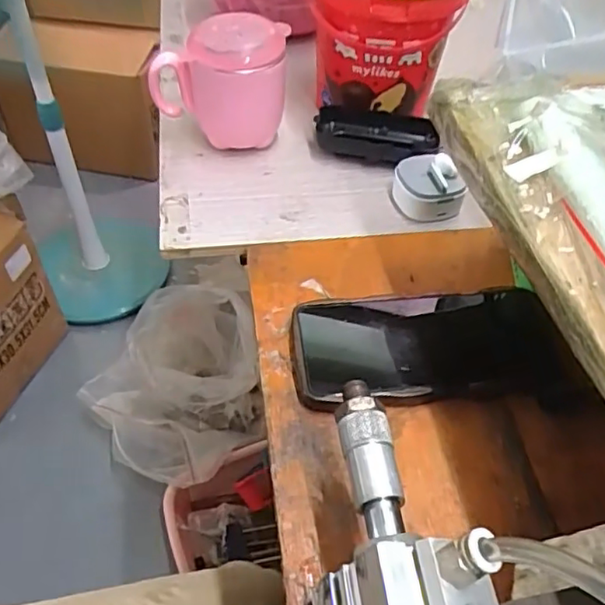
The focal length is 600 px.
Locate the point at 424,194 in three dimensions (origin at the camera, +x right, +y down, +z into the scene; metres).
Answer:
(0.095, -0.085, 0.467)

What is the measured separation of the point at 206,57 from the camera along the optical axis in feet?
1.523

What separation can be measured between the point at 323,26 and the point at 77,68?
3.962 ft

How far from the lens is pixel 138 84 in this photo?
1.443 m

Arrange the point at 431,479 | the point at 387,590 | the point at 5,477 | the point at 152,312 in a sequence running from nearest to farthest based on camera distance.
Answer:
the point at 387,590, the point at 431,479, the point at 152,312, the point at 5,477

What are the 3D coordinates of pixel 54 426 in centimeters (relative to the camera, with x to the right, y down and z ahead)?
(-48.6, 24.3, 117.4)

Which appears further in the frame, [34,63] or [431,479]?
[34,63]

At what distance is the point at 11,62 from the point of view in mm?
1471

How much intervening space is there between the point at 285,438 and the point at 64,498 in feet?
2.960

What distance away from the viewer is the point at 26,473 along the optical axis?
1113mm

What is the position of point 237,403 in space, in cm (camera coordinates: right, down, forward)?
(-12.4, 19.3, 114.4)

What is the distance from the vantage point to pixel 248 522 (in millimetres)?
979

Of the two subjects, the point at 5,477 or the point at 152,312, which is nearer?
the point at 152,312

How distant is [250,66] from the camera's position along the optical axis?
462 mm

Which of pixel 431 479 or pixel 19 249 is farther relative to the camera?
pixel 19 249

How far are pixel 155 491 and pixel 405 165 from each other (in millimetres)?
830

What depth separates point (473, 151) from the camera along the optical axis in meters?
0.312

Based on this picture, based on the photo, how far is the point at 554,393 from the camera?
367 mm

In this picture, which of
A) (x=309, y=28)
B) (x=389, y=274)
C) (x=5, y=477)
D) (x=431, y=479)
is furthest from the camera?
(x=5, y=477)

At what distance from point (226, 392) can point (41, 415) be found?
1.447ft

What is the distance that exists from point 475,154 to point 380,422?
14.7 centimetres

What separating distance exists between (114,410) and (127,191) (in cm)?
72.2

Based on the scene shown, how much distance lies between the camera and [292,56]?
25.49 inches
